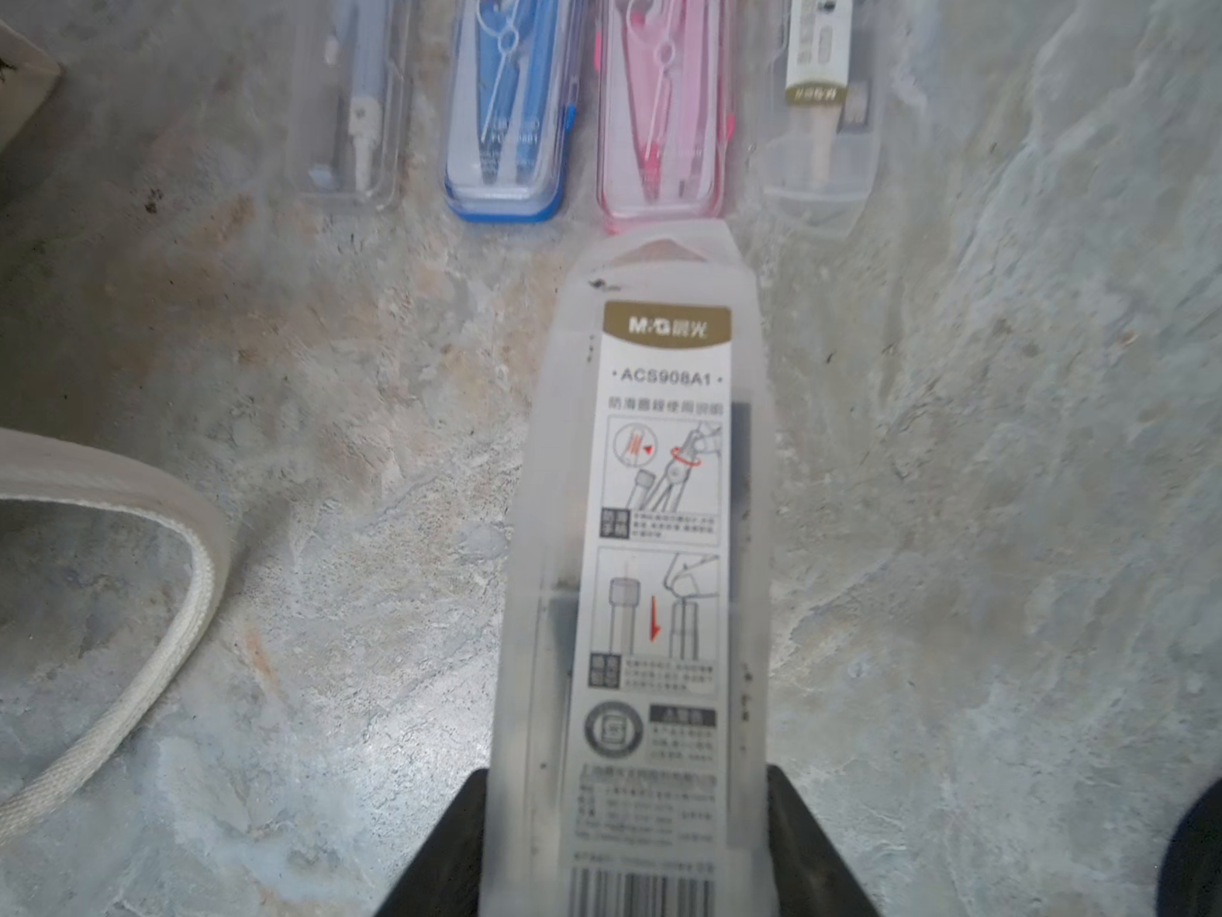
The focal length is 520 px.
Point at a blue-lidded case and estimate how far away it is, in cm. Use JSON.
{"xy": [512, 95], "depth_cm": 21.1}
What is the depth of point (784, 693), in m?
0.201
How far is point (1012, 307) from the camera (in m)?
0.201
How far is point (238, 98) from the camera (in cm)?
24.0
